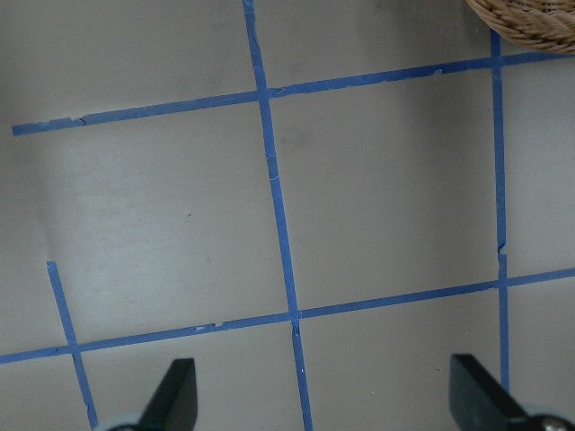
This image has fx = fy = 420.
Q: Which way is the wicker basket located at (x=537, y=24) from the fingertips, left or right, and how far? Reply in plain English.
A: The lateral offset of the wicker basket located at (x=537, y=24) from the gripper fingertips is 0.203 meters right.
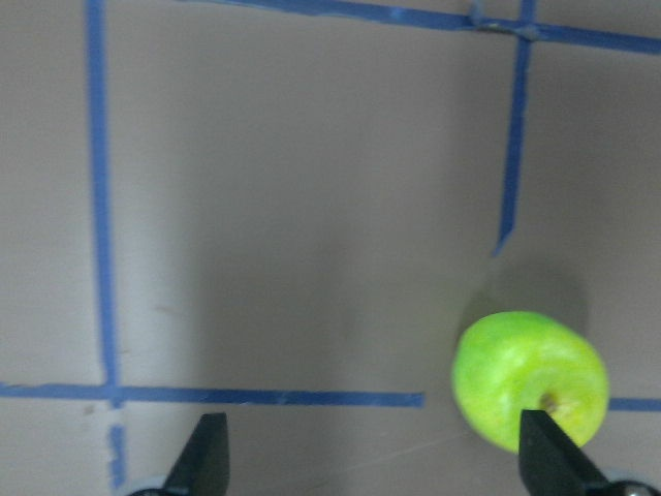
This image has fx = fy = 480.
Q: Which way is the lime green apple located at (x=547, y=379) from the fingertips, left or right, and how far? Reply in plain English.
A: The lateral offset of the lime green apple located at (x=547, y=379) from the gripper fingertips is 0.117 meters right.
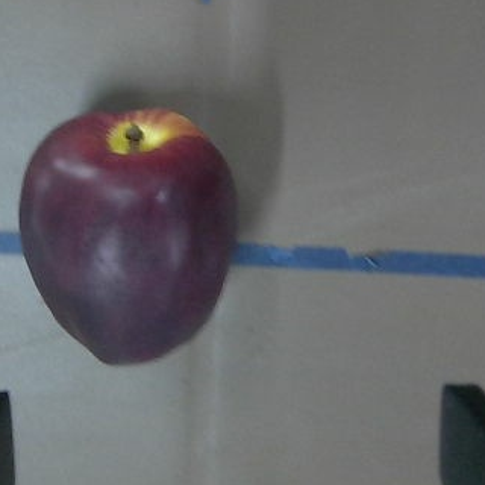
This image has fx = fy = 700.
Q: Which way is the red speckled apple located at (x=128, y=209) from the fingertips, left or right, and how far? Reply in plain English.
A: The lateral offset of the red speckled apple located at (x=128, y=209) from the gripper fingertips is 0.025 meters left.
